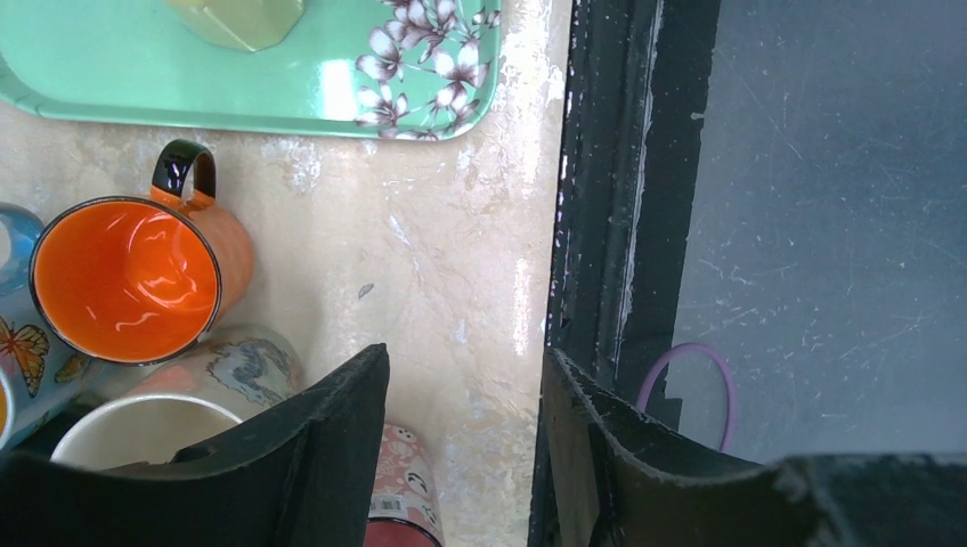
To reach the white mug at [233, 376], the butterfly mug at [45, 370] would have to move horizontally in the image, toward the right.
As seen in the photo, from the orange mug at [143, 261] the gripper is off to the right.
Toward the orange mug at [143, 261], the white mug at [233, 376] must move in the image in this vertical direction: up.
